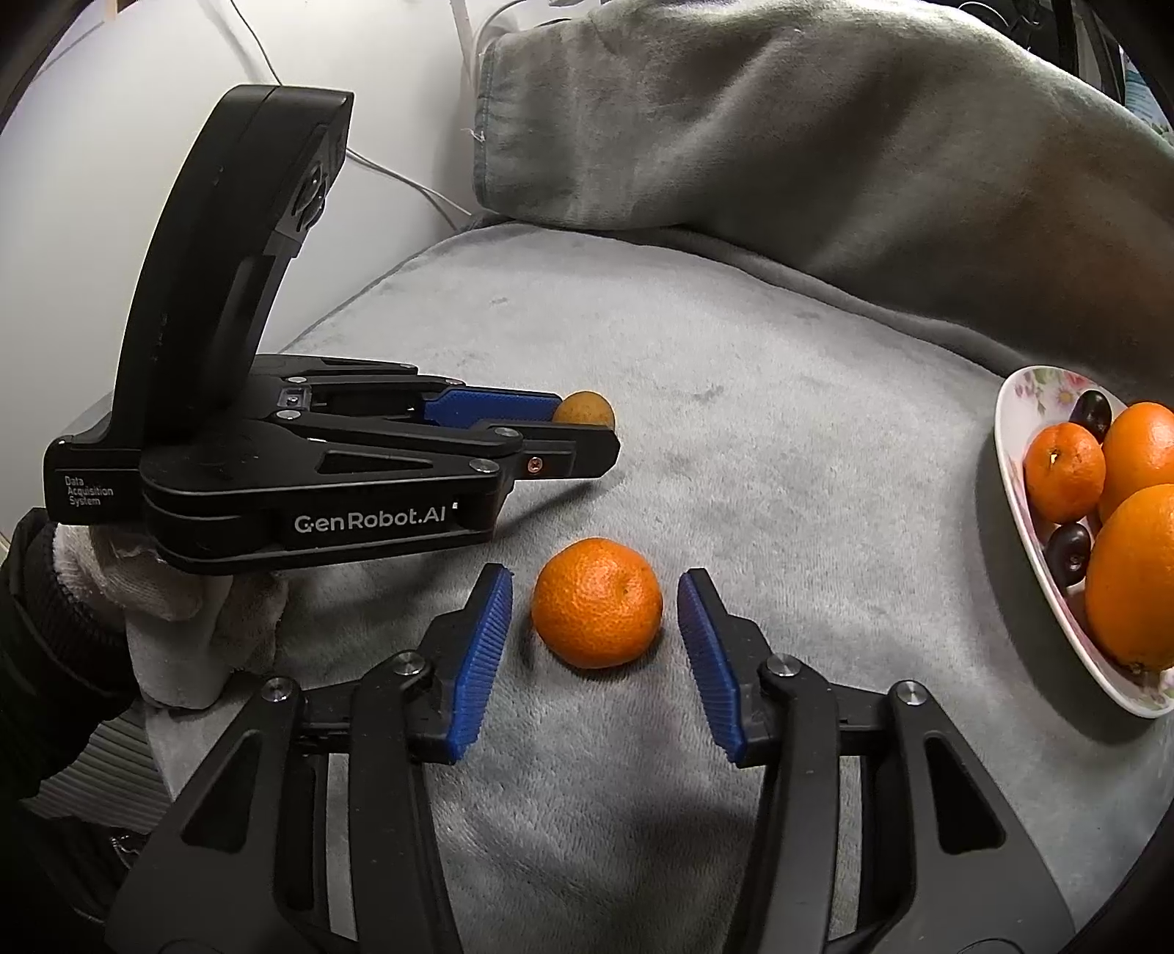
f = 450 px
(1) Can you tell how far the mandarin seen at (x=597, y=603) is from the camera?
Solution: about 11.2 cm
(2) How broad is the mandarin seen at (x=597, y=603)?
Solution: about 3.6 cm
